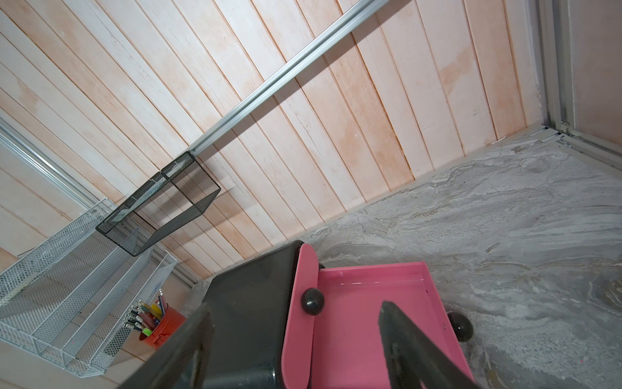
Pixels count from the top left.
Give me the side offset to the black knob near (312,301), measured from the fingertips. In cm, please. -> right: 1.6
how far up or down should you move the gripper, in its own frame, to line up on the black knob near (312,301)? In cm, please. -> down: 15.2
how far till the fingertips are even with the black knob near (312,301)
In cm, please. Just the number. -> 12.7
